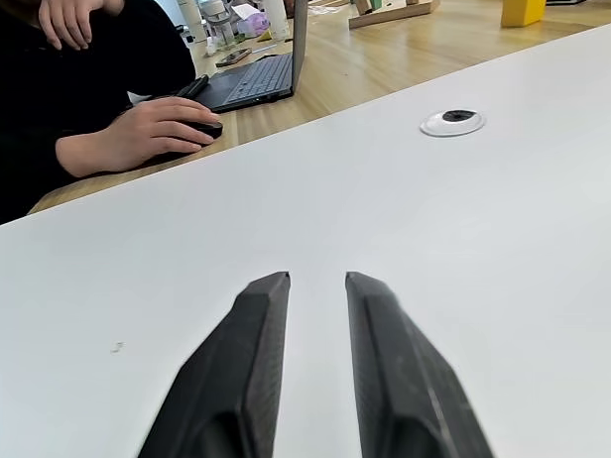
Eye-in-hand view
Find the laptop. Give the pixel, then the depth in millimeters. <252, 74>, 592 mm
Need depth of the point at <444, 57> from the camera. about 429 mm
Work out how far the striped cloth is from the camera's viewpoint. not visible
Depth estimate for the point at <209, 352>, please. about 61 mm
